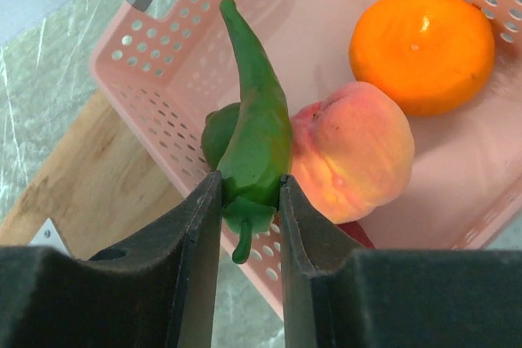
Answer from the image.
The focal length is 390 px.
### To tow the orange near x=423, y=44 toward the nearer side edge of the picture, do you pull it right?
Yes

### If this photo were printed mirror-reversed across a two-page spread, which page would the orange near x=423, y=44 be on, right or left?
Left

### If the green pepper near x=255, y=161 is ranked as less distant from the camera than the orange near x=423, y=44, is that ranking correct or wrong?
Correct

